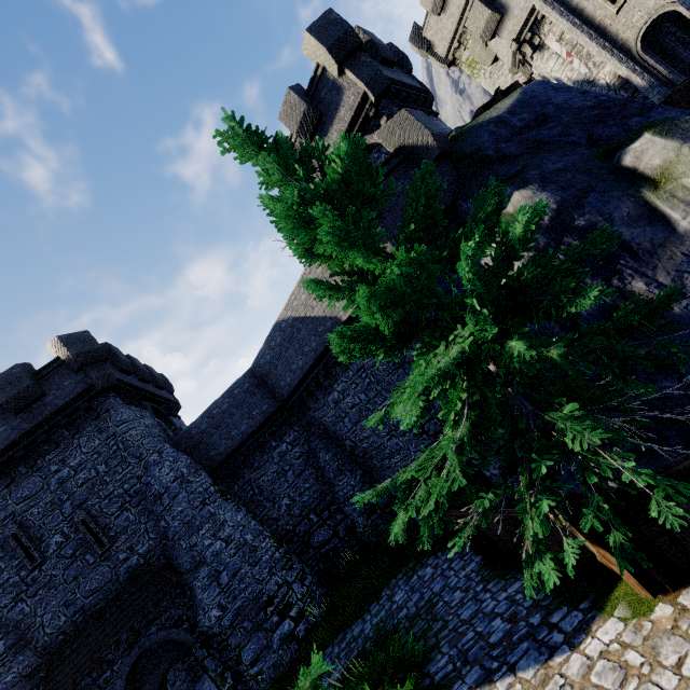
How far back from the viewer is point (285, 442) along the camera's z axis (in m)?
18.2

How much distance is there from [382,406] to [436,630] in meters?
8.06

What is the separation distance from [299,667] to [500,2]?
33.2m

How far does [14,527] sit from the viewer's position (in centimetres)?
1438

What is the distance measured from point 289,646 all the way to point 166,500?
7.69 metres

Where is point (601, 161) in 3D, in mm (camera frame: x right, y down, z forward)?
(6512, -4675, 8773)

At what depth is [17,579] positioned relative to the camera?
551 inches

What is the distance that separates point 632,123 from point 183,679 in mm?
31616

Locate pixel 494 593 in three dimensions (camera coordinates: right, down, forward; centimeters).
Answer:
(309, 514, 714)

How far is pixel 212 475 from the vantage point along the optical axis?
17.9m

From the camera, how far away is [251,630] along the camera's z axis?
13758mm

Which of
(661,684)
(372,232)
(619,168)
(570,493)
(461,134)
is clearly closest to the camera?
(661,684)

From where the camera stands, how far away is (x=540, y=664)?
450 centimetres

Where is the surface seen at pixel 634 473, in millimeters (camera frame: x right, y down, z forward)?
(2865, 1275, 3414)

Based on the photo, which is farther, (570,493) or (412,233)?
(412,233)

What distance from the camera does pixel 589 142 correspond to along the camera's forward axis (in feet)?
31.4

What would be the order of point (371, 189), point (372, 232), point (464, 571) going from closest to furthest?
point (372, 232) → point (371, 189) → point (464, 571)

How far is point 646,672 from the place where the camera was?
3.52 m

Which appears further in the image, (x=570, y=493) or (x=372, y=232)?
(x=372, y=232)

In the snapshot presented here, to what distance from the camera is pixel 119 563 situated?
14.6 metres

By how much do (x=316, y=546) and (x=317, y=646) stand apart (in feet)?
16.5

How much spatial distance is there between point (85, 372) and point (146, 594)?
32.5ft

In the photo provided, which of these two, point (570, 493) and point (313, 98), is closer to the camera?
point (570, 493)
